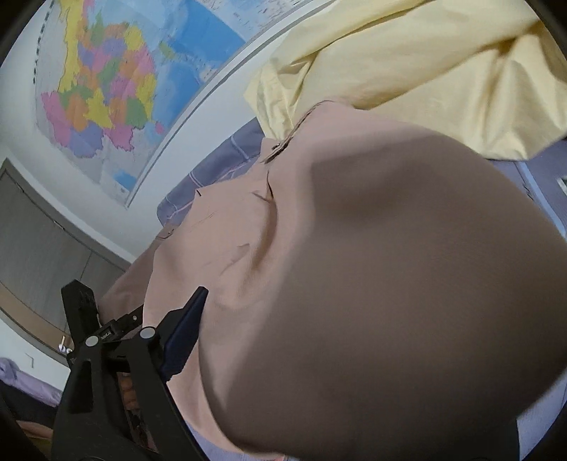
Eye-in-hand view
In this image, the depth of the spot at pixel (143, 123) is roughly 0.37 m.
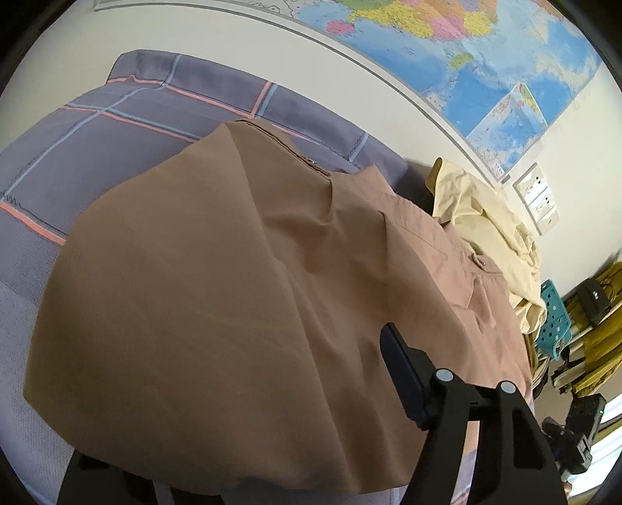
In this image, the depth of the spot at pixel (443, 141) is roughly 0.33 m.
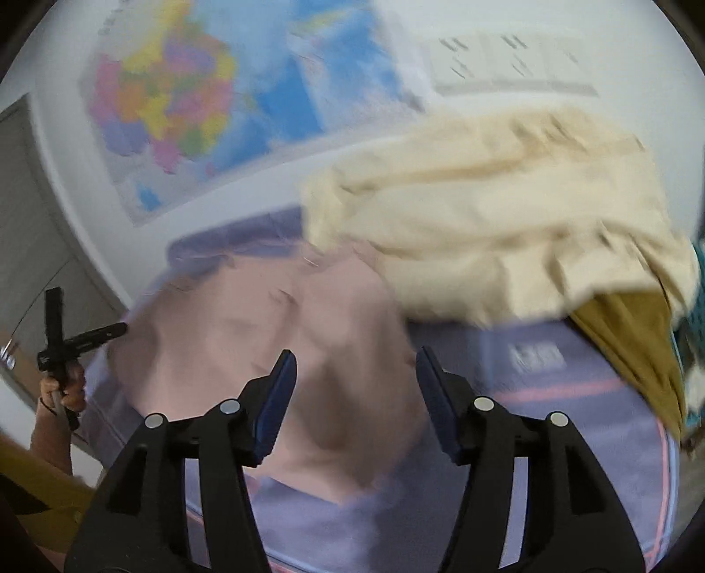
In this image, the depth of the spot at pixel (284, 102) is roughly 0.35 m.
